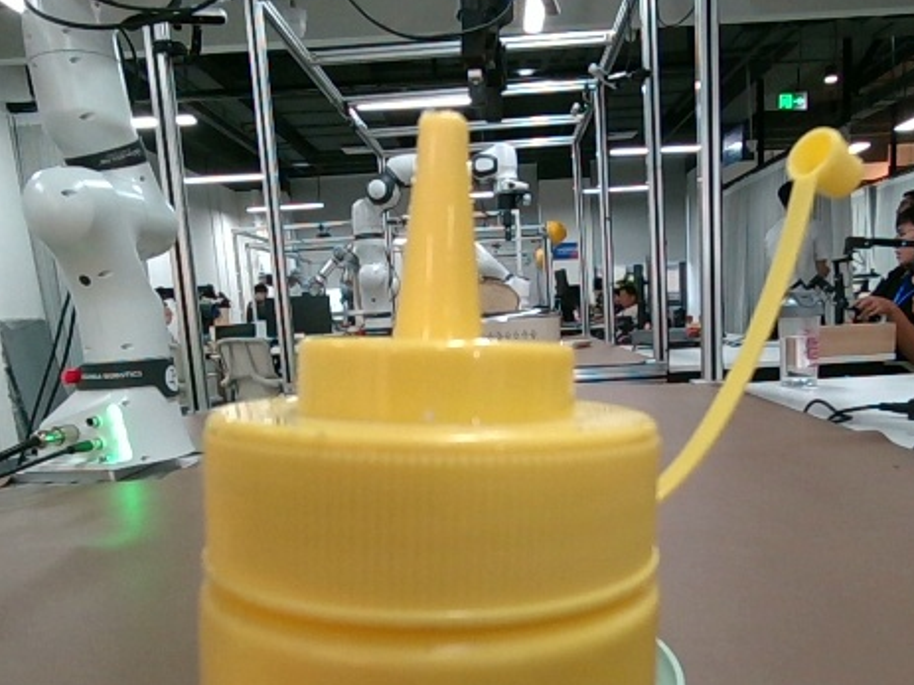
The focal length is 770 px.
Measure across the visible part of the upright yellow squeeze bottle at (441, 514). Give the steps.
Actual span ≈ 5.0 cm
Opposite edges: (206, 514), (656, 514)
Span in pixels = 656 − 206 = 450 px
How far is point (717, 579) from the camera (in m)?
0.51
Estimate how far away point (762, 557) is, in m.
0.55
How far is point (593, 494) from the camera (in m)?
0.08
